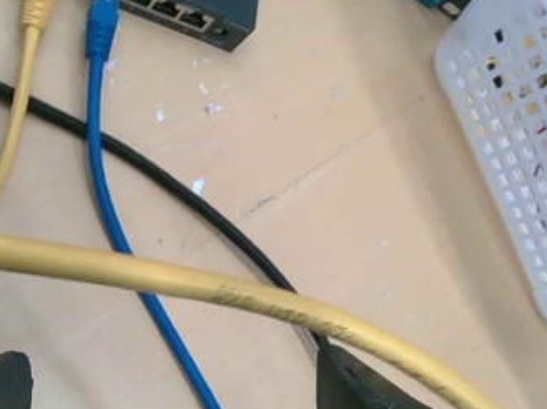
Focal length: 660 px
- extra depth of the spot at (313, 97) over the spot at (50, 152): 8.9 centimeters
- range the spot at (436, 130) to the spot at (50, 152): 23.5 centimeters
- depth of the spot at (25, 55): 27.6 centimeters
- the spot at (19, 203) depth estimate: 26.7 centimeters
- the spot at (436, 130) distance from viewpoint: 41.4 centimeters
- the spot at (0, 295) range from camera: 25.2 centimeters
